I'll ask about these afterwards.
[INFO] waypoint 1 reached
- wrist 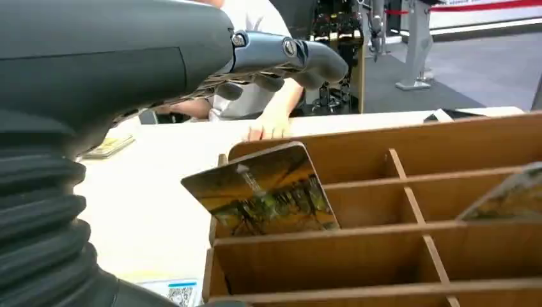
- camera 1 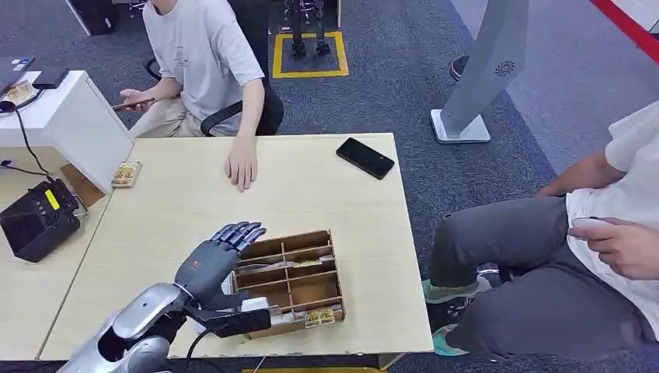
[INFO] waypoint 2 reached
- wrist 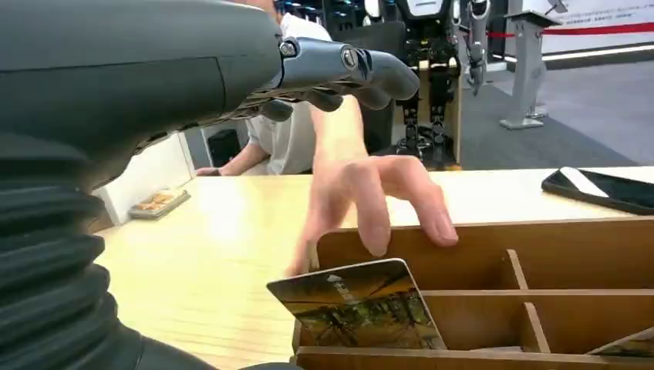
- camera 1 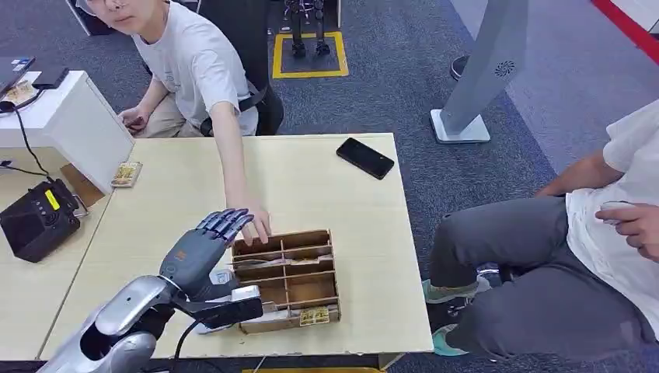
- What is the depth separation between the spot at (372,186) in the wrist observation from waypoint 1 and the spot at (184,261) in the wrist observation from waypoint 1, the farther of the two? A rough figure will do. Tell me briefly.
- Close to 12 centimeters.
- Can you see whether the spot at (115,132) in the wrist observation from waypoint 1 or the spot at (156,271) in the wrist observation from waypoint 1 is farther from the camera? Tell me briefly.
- The spot at (115,132) in the wrist observation from waypoint 1, by depth.
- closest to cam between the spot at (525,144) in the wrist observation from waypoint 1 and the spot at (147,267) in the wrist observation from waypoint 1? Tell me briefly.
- The spot at (525,144) in the wrist observation from waypoint 1 is closer to the camera.
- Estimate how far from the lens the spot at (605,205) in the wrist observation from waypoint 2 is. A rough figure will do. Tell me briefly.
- The depth is 41 centimeters.
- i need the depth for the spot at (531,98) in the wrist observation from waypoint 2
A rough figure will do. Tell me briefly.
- It's about 286 centimeters away.
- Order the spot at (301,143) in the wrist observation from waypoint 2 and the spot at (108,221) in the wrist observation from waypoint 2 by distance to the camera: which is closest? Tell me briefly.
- the spot at (108,221) in the wrist observation from waypoint 2
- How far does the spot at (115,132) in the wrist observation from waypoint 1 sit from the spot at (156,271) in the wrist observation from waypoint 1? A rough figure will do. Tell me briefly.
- Looks like 46 centimeters.
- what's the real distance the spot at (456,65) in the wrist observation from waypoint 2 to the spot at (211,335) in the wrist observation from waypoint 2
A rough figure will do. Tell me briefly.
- 202 centimeters or so.
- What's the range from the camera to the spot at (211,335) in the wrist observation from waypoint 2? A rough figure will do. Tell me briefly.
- The spot at (211,335) in the wrist observation from waypoint 2 sits about 30 centimeters away.
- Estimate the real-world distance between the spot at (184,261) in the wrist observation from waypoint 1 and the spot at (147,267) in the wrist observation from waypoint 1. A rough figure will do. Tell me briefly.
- Roughly 4 centimeters in a straight line.
